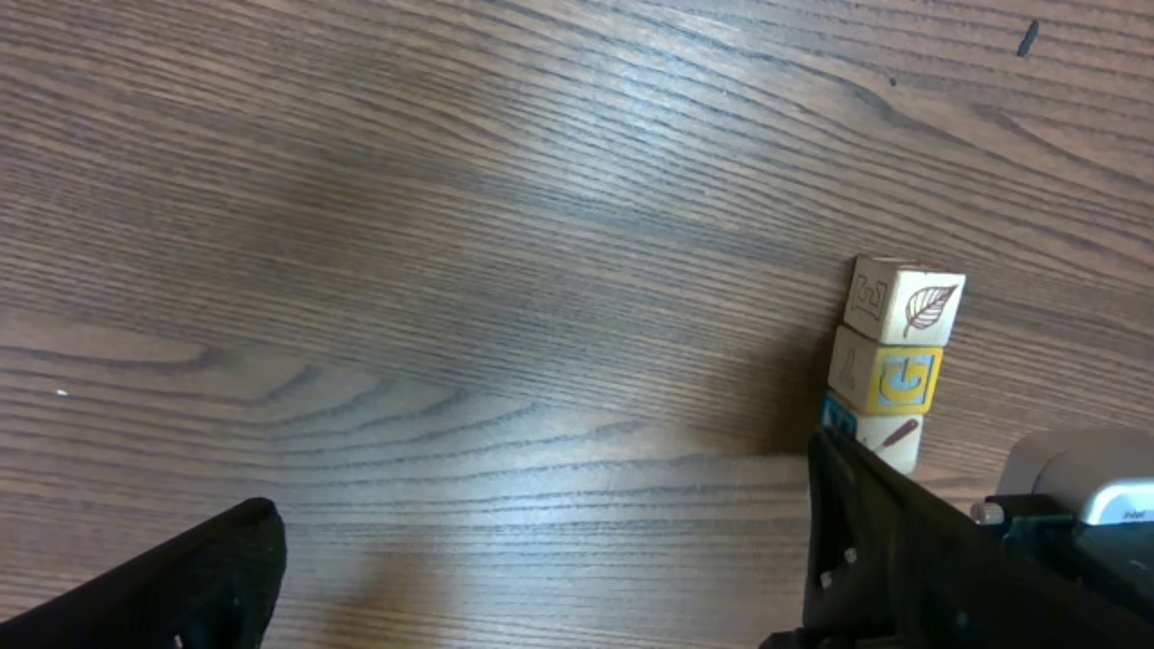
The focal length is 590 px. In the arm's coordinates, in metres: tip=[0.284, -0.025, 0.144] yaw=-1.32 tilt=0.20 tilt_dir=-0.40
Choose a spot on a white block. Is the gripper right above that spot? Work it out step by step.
White block: pixel (904, 300)
Going straight down, the gripper lands at: (532, 296)
Gap right in the picture ≈ 0.145 m
Gap up in the picture ≈ 0.004 m
Picture right, in the arm's axes = (cos(yaw), sin(yaw)) = (cos(-1.32), sin(-1.32)) = (0.248, -0.969)
Picture up, in the arm's axes = (-sin(yaw), cos(yaw)) = (0.969, 0.248)
Move = gap right · picture right + gap up · picture up = 0.145 · (0.248, -0.969) + 0.004 · (0.969, 0.248) = (0.040, -0.140) m
Goal = tip + move = (0.284, -0.025) + (0.040, -0.140) = (0.324, -0.165) m
Length of the move = √(0.040² + (-0.140)²) = 0.146 m
Lined up (within 0.02 m)? 0.146 ≥ 0.02, so no
